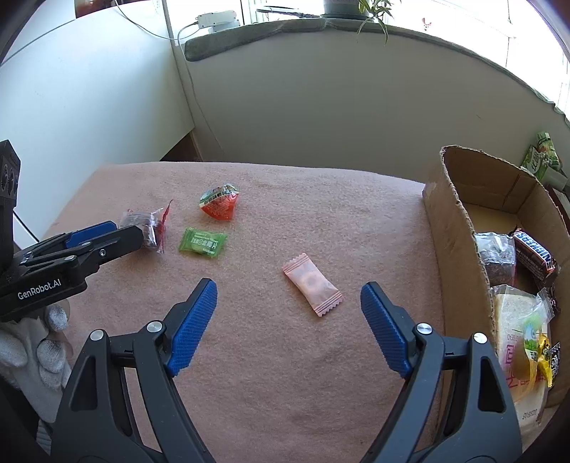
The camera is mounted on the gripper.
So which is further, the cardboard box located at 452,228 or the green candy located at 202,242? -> the green candy
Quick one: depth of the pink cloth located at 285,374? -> 11.5 cm
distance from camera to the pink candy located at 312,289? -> 14.9 cm
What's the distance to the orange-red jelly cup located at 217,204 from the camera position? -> 19.8 cm
